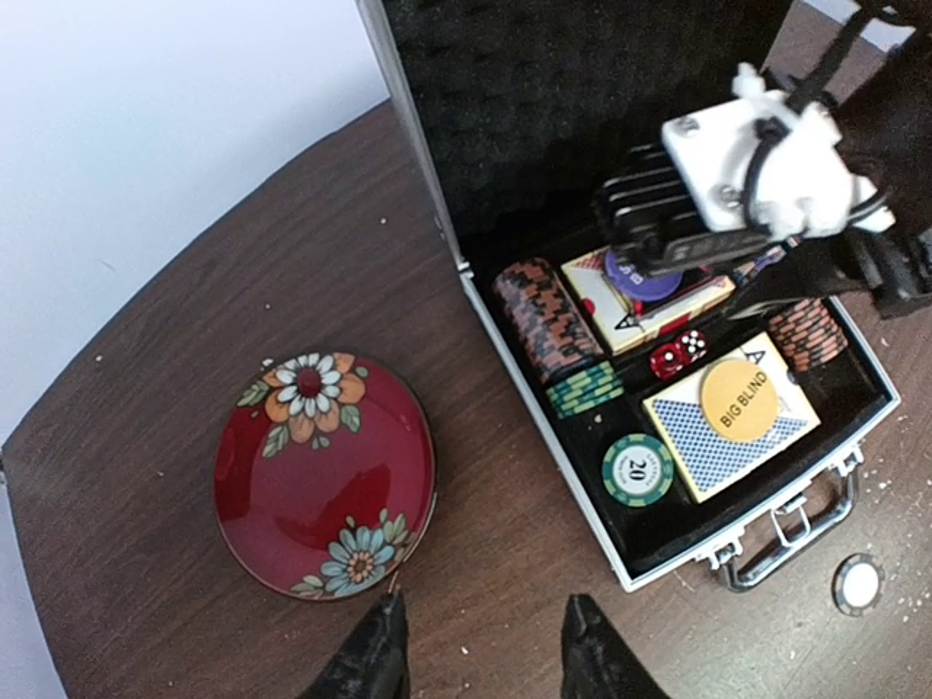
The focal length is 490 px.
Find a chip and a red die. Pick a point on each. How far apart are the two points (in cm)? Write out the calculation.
Chip: at (638, 462), depth ≈ 25.3 cm
Red die: at (667, 360), depth ≈ 26.9 cm
Difference across the image ≈ 6.0 cm
Depth difference = 26.9 − 25.3 = 1.6 cm
Total distance = √(difference across the image² + depth difference²) = √(6.0² + 1.6²) = 6.2 cm
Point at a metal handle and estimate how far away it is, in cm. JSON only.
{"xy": [788, 545], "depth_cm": 22.6}
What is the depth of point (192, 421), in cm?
33.0
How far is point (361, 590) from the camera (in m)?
0.251
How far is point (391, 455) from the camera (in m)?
0.288
